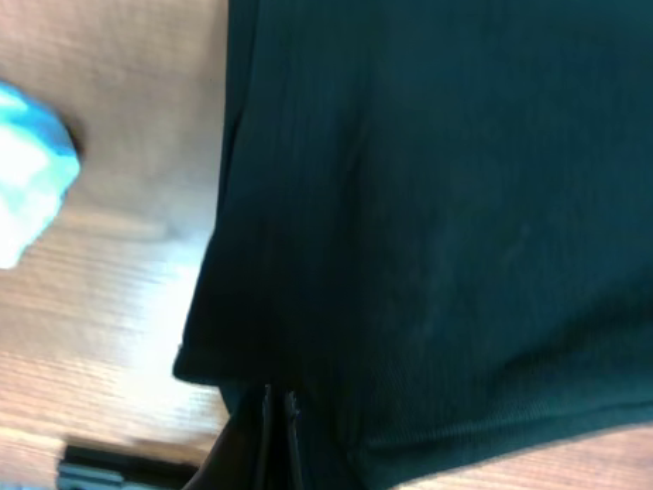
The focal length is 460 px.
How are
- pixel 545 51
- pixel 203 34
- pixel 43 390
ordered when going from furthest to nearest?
pixel 43 390
pixel 545 51
pixel 203 34

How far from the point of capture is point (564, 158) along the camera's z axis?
0.916ft

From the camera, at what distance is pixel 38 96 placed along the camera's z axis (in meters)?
0.238

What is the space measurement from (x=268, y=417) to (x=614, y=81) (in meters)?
0.276

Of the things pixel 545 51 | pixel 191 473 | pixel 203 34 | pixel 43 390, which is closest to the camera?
pixel 203 34

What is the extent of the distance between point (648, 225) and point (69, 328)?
377 millimetres

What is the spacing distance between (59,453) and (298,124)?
32.3cm

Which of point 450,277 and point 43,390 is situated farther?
point 43,390

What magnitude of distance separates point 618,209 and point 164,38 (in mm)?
279

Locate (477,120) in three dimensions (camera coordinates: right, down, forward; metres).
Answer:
(0.084, -0.070, 0.268)

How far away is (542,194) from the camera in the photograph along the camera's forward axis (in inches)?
11.19

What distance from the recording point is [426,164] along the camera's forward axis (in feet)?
0.898

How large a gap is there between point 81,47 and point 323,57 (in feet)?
0.424

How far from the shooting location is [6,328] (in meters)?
0.297

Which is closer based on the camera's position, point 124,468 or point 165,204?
point 165,204

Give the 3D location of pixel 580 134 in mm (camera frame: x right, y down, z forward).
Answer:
(144, -63, 275)

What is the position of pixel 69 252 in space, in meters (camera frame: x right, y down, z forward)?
(-0.165, 0.004, 0.278)

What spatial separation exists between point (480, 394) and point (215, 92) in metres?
0.257

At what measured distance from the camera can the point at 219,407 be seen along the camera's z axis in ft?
1.110

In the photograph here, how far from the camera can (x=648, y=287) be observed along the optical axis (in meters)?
0.303

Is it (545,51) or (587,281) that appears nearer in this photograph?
(545,51)

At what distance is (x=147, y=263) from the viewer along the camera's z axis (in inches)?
11.21

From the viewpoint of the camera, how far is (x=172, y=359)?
0.317m
